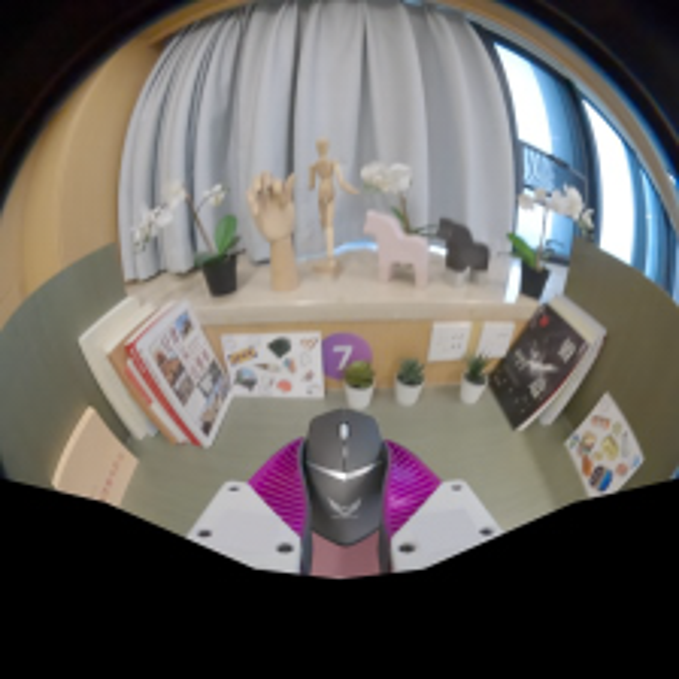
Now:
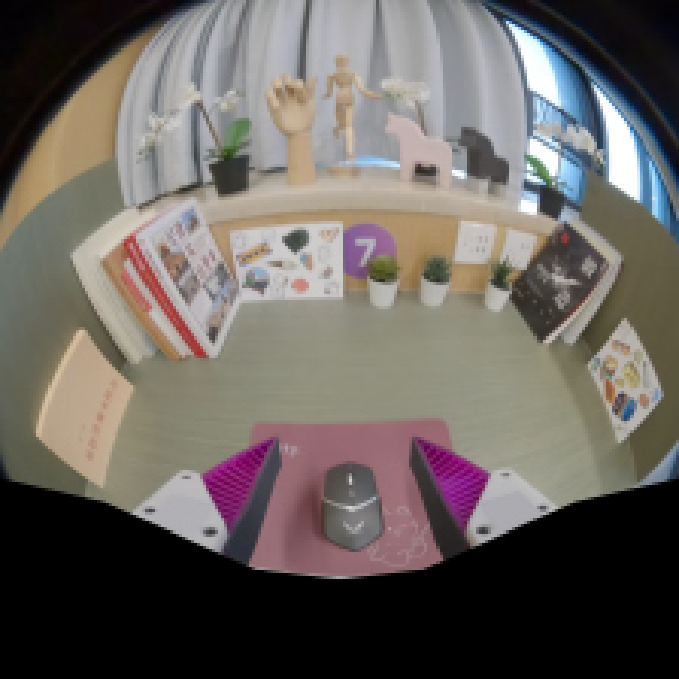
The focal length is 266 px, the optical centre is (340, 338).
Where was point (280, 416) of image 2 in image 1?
hidden
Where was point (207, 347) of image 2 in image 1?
[201, 438]
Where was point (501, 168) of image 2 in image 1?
[480, 255]
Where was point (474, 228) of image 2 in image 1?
[448, 328]
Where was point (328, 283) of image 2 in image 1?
[310, 385]
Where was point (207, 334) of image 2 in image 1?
[201, 428]
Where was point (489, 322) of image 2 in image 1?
[463, 415]
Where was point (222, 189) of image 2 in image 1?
[214, 290]
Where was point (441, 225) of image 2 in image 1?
[414, 329]
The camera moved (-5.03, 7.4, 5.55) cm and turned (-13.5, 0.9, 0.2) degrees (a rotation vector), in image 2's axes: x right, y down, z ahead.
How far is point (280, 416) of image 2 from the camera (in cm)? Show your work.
Same point in image 1: hidden, so can't triangulate
Estimated depth ≈ 34.5 cm
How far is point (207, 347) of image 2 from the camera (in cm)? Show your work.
Same point in image 1: (201, 438)
Lens distortion: too large to triangulate
Estimated depth ≈ 40.4 cm
